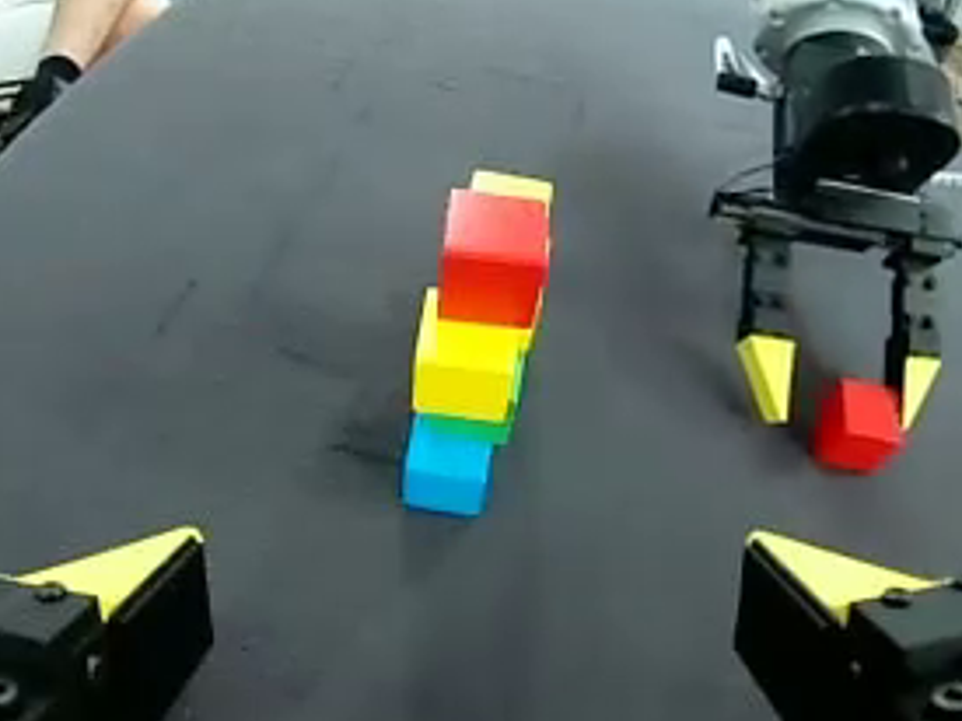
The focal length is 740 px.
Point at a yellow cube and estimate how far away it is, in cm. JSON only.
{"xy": [463, 362], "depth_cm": 22.1}
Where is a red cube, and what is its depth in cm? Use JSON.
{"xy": [494, 232], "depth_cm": 21.7}
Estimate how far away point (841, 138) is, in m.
0.281
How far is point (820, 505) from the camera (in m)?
0.292
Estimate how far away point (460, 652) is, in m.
0.241
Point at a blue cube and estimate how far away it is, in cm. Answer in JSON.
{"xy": [449, 467], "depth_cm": 26.0}
